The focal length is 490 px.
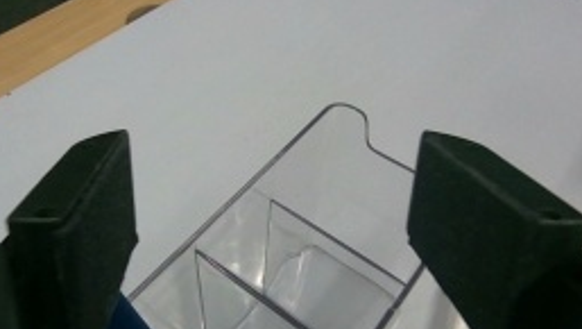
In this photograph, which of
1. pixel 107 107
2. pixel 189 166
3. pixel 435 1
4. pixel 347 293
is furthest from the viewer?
pixel 435 1

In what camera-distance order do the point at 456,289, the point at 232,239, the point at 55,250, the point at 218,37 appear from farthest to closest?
the point at 218,37
the point at 232,239
the point at 456,289
the point at 55,250

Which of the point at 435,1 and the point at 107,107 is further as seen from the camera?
the point at 435,1

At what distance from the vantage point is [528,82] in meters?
0.38

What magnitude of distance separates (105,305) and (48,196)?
0.91 inches

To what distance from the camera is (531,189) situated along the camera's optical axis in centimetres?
8.3

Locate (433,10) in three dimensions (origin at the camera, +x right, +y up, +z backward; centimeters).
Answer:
(11.9, 12.9, -43.5)

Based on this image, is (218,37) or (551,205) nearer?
(551,205)

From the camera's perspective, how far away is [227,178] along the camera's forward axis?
1.002 feet

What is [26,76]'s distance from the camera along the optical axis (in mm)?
374

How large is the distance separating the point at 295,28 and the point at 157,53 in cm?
11.5

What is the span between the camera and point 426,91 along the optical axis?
37.0 cm

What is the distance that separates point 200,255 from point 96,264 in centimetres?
7.7

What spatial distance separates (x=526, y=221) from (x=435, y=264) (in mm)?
29

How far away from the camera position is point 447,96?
14.44 inches

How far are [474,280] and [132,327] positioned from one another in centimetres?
8.2

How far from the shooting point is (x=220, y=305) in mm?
191

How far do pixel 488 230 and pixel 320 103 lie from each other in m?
0.28

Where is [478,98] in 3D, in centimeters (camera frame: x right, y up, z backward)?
(13.2, 4.6, -36.6)

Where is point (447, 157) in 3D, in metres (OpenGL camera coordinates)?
(0.029, 0.001, -0.096)

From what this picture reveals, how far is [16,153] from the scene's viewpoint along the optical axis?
306 millimetres

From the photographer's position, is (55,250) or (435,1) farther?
(435,1)

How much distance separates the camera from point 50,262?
68mm
